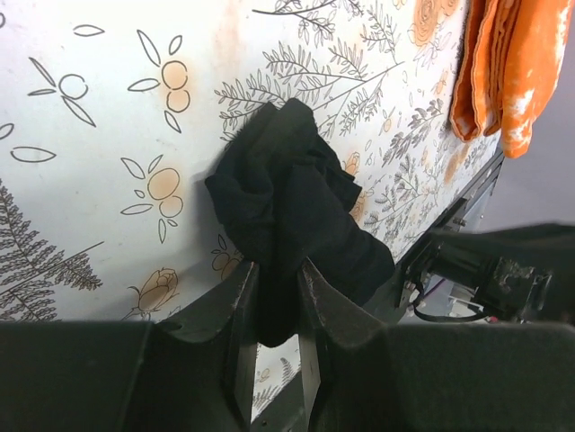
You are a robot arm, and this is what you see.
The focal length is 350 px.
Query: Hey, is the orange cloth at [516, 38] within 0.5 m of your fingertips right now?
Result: Yes
